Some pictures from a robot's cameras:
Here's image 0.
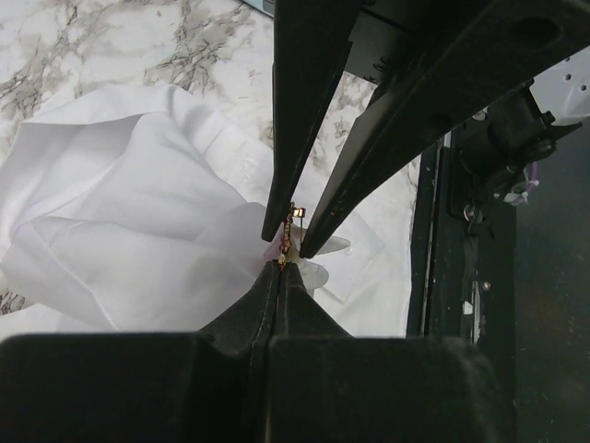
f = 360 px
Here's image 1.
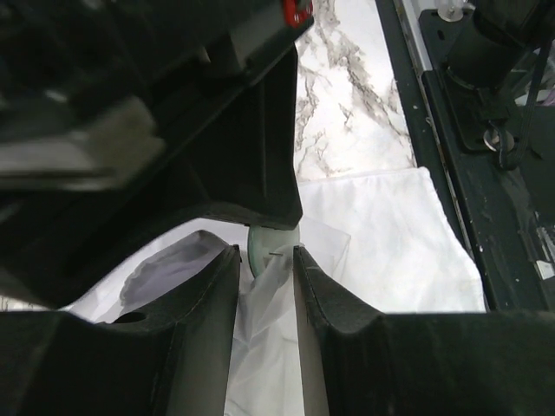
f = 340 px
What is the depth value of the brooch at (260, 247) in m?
0.138

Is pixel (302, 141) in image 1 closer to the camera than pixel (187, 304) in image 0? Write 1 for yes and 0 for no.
0

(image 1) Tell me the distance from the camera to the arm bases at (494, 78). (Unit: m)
0.334

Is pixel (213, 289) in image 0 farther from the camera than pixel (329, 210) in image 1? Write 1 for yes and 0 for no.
0

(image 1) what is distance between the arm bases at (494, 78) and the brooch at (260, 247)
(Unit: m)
0.331

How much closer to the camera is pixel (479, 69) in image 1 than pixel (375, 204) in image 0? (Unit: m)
0.123

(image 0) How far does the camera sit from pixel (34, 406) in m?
0.030

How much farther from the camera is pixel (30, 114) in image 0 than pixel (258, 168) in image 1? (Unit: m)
0.249

